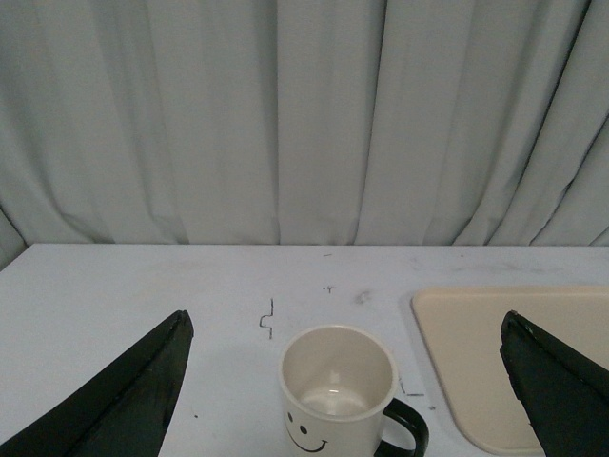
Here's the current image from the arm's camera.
How far should the fingers shift up or down, in the wrist frame, to be in line with the mug at (337,370)? -> Down 0.228 m.
How far apart sideways are the gripper tips and the mug at (337,370), and in what direction? -> Right 0.024 m.
how far is the mug at (337,370) in front of gripper along the direction its pointing -> Approx. 0.174 m.
